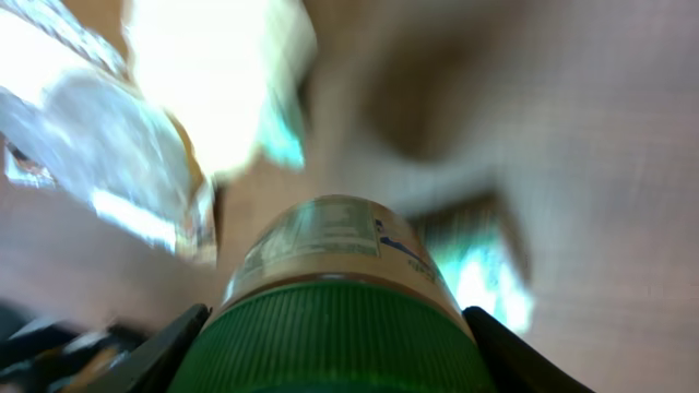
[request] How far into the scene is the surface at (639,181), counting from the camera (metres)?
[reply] 0.134
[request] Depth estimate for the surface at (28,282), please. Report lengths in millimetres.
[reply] 439
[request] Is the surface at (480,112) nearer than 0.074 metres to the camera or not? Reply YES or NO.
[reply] NO
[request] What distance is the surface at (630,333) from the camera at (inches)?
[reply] 6.7
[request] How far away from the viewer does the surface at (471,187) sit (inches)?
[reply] 6.3
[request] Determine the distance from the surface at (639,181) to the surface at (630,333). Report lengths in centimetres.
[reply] 8.5
